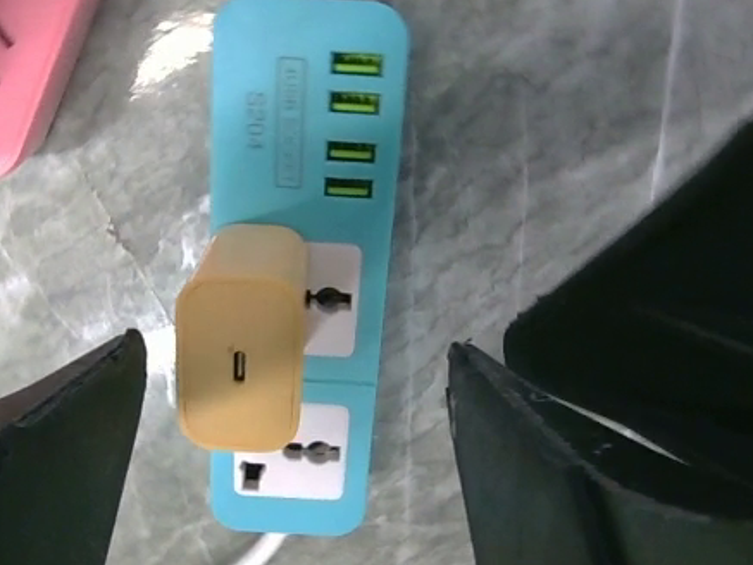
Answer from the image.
<question>If the camera panned right, would the tan plug at <240, 360>'s distance from the centre of the view grow?
Options: no | yes</question>
<answer>yes</answer>
<question>Trimming one side off the image so that the tan plug at <240, 360> stays in, which side goes, the right or left?
Options: right | left</question>
<answer>right</answer>
